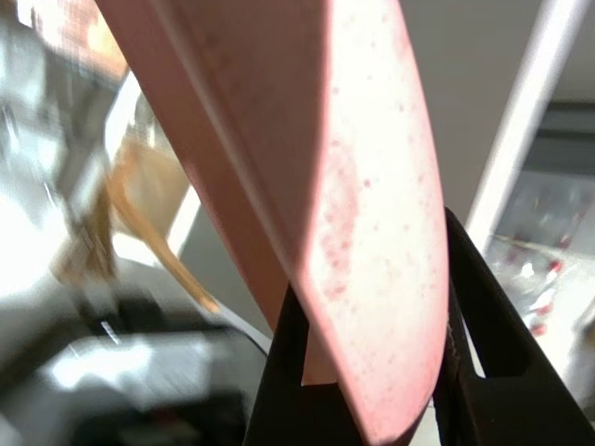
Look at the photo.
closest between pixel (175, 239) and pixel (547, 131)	Pixel (175, 239)
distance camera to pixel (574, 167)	0.651 metres
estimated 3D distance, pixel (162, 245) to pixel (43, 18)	0.173 metres
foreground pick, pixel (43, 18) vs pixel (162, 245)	Pixel (43, 18)
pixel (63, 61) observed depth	0.385 metres
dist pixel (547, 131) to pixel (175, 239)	0.535 metres
